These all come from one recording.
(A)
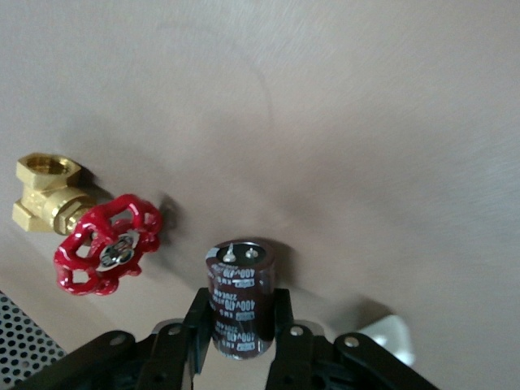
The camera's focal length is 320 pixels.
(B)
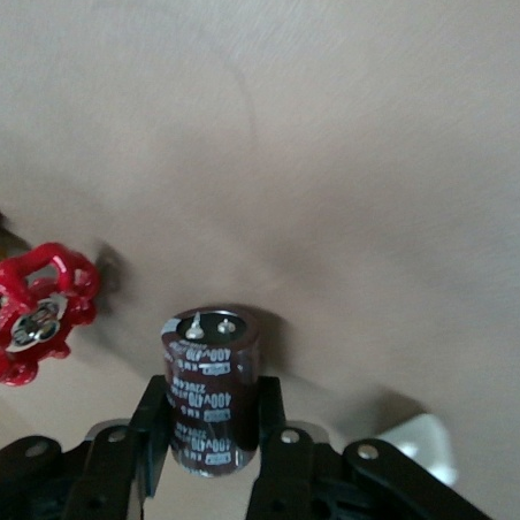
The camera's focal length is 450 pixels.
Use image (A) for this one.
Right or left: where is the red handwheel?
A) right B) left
B
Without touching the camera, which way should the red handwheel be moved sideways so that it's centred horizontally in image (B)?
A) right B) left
A
